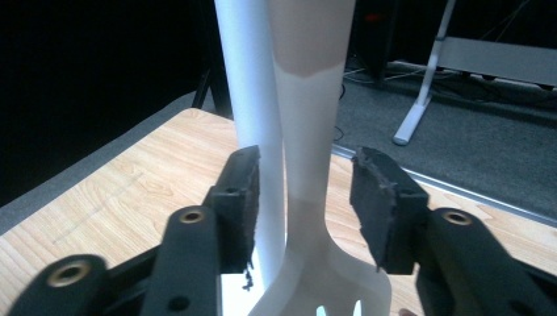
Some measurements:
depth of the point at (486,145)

Approximately 4.6 feet.

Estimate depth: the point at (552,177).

Somewhere near 4.0 feet.

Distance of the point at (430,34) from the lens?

6.0 feet or so.

